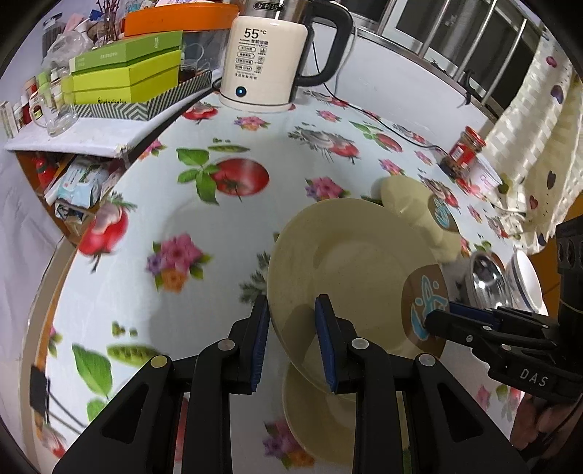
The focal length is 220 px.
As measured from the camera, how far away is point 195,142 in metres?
0.259

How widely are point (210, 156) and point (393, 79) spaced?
0.600 meters

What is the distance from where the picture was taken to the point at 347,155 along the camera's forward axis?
0.324m

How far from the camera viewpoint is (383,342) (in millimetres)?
132

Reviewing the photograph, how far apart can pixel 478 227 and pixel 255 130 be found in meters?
0.469

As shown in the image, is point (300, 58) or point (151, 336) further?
point (300, 58)

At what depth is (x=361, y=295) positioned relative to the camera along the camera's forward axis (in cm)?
14.5

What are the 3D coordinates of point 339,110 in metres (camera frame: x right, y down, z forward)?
(0.114, -0.310, 0.443)

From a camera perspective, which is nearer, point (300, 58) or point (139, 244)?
point (139, 244)

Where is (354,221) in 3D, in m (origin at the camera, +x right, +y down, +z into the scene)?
(0.048, -0.018, 0.163)

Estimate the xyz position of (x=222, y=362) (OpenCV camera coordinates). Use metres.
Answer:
(-0.023, 0.041, 0.067)

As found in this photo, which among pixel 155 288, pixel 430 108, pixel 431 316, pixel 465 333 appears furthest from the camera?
pixel 430 108

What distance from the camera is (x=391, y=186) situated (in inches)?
10.98

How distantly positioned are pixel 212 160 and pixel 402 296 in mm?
247

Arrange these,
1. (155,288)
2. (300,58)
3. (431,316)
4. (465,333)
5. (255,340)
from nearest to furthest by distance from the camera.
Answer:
(255,340)
(465,333)
(431,316)
(155,288)
(300,58)

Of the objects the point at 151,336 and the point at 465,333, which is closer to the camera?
the point at 465,333

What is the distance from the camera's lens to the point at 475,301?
0.597ft

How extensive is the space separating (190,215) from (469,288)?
31.5cm

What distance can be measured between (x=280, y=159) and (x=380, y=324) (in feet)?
0.747

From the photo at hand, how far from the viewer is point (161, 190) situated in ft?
0.678

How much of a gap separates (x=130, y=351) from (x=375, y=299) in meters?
0.186

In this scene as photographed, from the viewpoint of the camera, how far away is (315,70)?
50.6 centimetres

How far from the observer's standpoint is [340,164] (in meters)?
0.304
